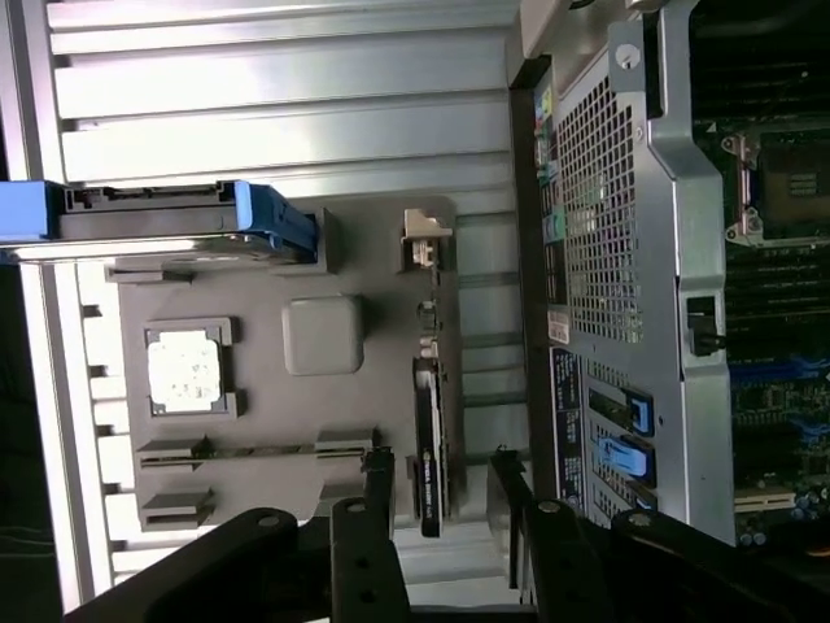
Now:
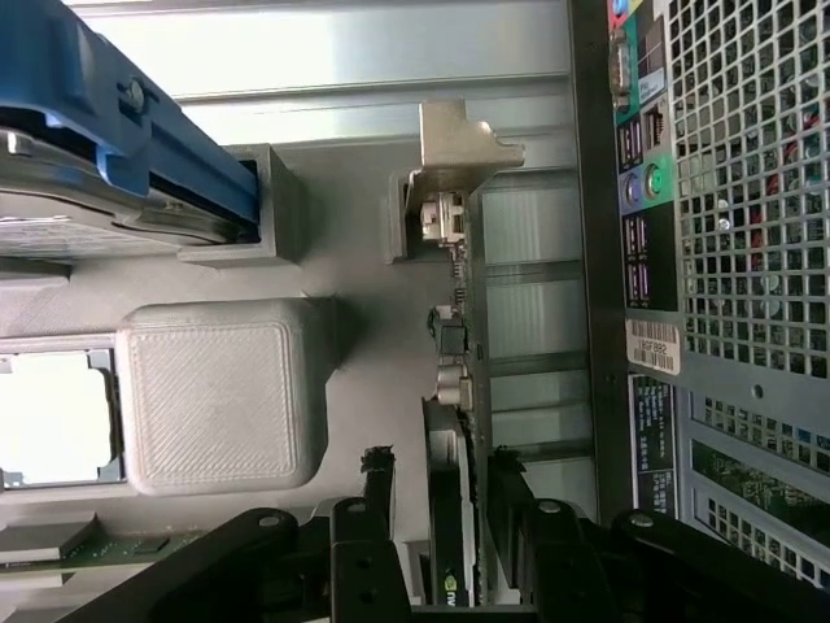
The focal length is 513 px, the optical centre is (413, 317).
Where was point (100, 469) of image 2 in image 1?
[213, 403]
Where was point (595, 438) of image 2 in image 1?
[528, 389]
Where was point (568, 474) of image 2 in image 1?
[513, 415]
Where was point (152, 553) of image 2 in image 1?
[246, 455]
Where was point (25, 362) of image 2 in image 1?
[167, 335]
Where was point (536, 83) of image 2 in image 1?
[491, 156]
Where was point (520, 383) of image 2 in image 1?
[481, 353]
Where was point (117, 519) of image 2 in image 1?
[220, 437]
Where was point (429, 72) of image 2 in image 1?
[422, 149]
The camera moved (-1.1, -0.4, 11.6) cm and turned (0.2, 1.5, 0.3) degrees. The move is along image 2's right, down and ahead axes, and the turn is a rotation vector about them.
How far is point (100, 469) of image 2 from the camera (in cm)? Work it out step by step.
Same point in image 1: (213, 403)
Lens distortion: small
Without the rotation = (213, 403) rotated by (-0.2, -1.5, -0.3) degrees = (198, 407)
Parallax in x = 198 - 100 = 98 px
Pixels from centre = 198 - 413 = -215 px
Depth = (focal length * move right - pixels from centre * move ahead) / parallax = (513 * (-1.1) - (-215) * 11.6) / 98 = (-564.3 - (-2494)) / 98 = 1929.7 / 98 = 19.7 cm
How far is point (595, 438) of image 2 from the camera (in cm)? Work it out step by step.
Same point in image 1: (528, 389)
Lens distortion: small
Without the rotation = (528, 389) rotated by (-0.2, -1.5, -0.3) degrees = (514, 390)
Parallax in x = 514 - 595 = -81 px
Pixels from centre = 514 - 413 = 101 px
Depth = (focal length * move right - pixels from centre * move ahead) / parallax = (513 * (-1.1) - 101 * 11.6) / (-81) = (-564.3 - 1171.6) / (-81) = -1735.9 / (-81) = 21.4 cm
